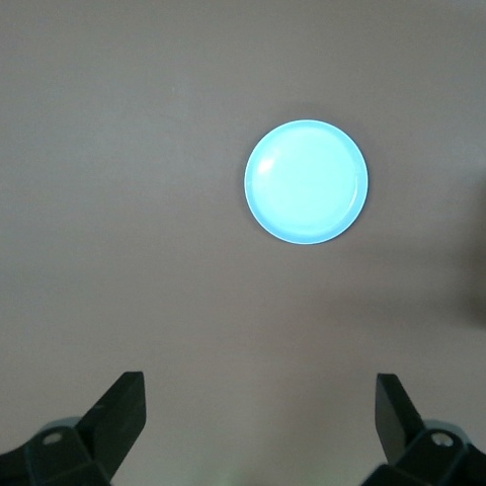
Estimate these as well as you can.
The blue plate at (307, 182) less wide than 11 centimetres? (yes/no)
No
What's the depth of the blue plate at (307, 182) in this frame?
Roughly 603 millimetres from the viewpoint.
